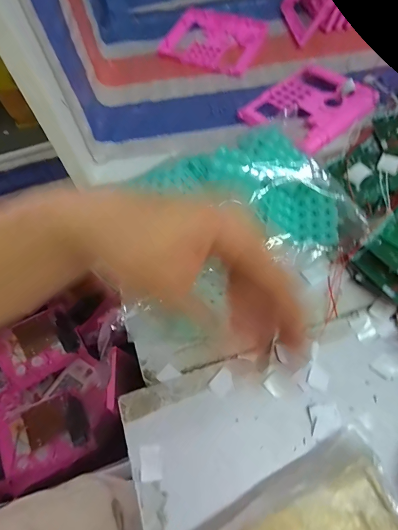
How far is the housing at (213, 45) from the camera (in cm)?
57.5
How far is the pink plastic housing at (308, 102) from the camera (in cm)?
47.1
